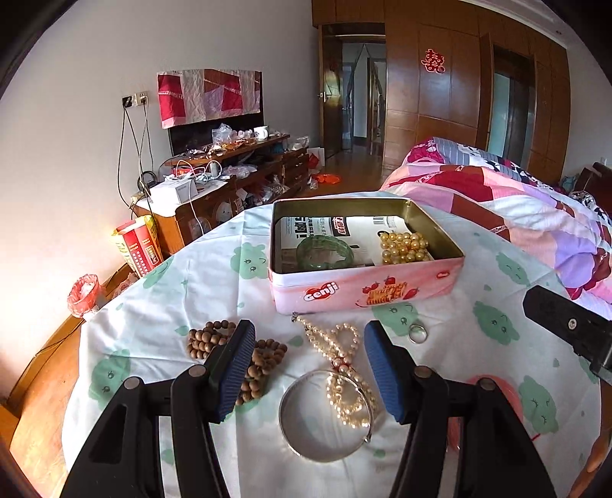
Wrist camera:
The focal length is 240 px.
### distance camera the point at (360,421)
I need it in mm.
approximately 129 mm

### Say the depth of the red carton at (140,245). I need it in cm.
approximately 98.6 cm

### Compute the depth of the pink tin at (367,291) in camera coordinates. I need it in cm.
approximately 20.2 cm

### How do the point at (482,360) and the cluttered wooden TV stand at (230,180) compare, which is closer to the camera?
the point at (482,360)

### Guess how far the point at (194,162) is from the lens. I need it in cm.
approximately 110.4 cm

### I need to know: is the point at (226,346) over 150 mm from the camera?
no

